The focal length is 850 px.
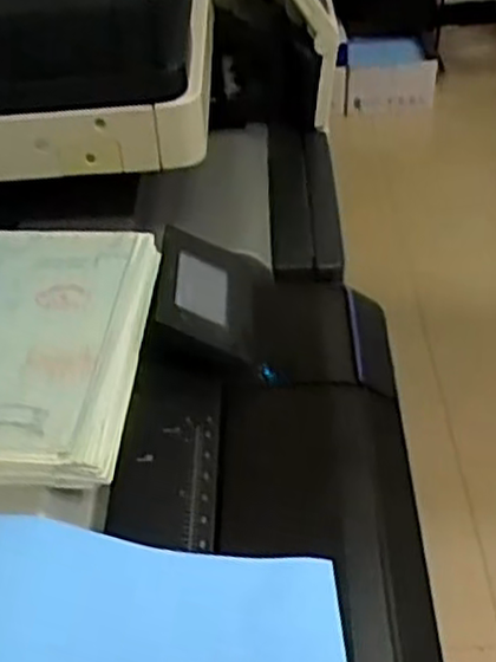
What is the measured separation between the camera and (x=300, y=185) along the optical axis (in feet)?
4.234

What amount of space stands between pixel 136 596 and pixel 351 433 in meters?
0.274

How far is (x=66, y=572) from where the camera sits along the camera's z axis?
0.572 meters

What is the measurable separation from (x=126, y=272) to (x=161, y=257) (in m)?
0.070

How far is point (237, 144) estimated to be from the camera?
4.312ft

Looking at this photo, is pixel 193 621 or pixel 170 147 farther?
pixel 170 147

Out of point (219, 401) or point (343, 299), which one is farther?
point (343, 299)

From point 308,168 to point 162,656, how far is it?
0.939 metres

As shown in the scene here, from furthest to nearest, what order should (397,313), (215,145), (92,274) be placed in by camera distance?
(397,313)
(215,145)
(92,274)

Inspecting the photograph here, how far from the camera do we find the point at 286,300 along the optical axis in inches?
36.64

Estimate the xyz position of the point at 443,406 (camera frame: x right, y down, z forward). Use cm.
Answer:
(47.8, 19.1, 212.6)

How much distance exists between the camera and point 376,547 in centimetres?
68.3

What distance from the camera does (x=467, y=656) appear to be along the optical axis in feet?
4.989

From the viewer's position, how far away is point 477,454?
2193 millimetres

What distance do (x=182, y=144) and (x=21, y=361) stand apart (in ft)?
1.388

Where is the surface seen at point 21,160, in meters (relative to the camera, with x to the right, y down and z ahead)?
(-0.264, -0.193, 1.020)

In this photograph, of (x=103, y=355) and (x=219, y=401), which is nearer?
(x=103, y=355)

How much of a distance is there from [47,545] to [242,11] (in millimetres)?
1013

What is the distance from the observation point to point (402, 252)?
84.71 inches

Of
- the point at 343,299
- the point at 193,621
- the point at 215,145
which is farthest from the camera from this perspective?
the point at 215,145

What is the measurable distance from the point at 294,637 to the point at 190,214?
64.5 cm

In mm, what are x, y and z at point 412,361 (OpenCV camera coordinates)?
(403, 82, 2146)

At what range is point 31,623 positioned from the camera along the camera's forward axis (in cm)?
53.3
